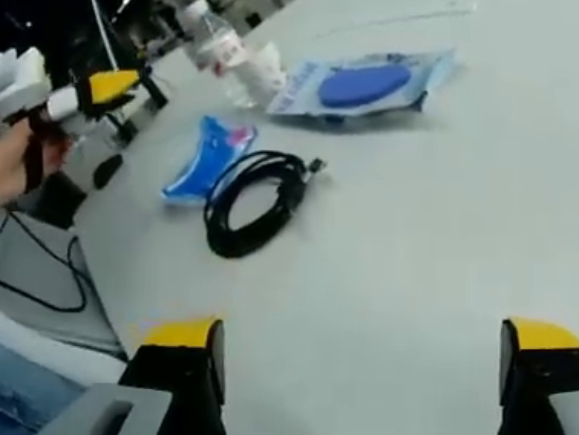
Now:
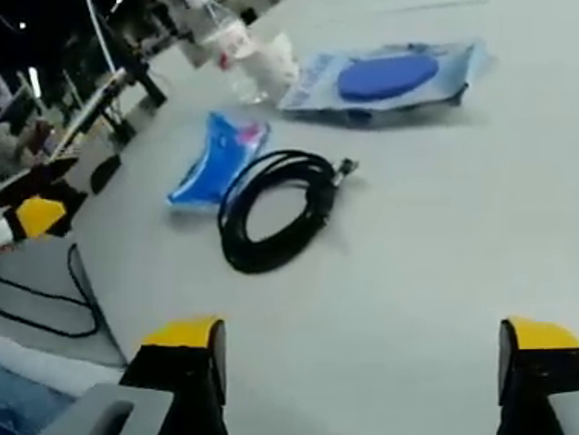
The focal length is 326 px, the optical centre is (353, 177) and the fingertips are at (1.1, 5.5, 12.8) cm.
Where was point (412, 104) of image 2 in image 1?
[378, 110]
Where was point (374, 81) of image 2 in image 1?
[350, 89]
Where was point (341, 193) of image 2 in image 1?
[310, 189]
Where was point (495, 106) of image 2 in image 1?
[465, 111]
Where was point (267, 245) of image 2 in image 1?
[241, 234]
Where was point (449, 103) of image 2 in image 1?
[413, 109]
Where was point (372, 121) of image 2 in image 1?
[345, 125]
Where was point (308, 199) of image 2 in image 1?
[279, 194]
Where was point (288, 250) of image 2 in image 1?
[259, 238]
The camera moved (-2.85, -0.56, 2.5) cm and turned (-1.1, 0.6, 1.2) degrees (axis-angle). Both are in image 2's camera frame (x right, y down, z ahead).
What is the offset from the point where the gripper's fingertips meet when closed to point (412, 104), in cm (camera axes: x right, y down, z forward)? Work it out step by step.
In image 1: (378, 110)
Lens distortion: small
Corrected for the turn = (378, 110) rotated by (1.1, -0.6, -1.2) degrees = (373, 103)
Shift in x = 373 - 412 = -39 px
Pixels from centre = 373 - 353 = 20 px
Depth = (focal length * move right - pixels from centre * move ahead) / shift = (326 * (-2.85) - 20 * 2.5) / (-39) = (-929.1 - 50) / (-39) = -979.1 / (-39) = 25.1 cm
Right of the camera ≈ 4.7 cm
Down from the camera ≈ -5.8 cm
Offset = (right, down, depth) - fingertips = (4.7, -5.8, 25.1) - (1.1, 5.5, 12.8) = (3.6, -11.3, 12.3) cm
If I closed now, would that point be between the fingertips? no
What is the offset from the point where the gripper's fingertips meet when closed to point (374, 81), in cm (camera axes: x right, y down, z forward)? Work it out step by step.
In image 1: (350, 89)
Lens distortion: small
Corrected for the turn = (350, 89) rotated by (1.1, -0.6, -1.2) degrees = (345, 82)
Shift in x = 345 - 374 = -29 px
Pixels from centre = 345 - 353 = -8 px
Depth = (focal length * move right - pixels from centre * move ahead) / shift = (326 * (-2.85) - (-8) * 2.5) / (-29) = (-929.1 - (-20)) / (-29) = -909.1 / (-29) = 31.3 cm
Right of the camera ≈ 2.1 cm
Down from the camera ≈ -9.5 cm
Offset = (right, down, depth) - fingertips = (2.1, -9.5, 31.3) - (1.1, 5.5, 12.8) = (1.0, -15.0, 18.5) cm
If I closed now, would that point be between the fingertips? no
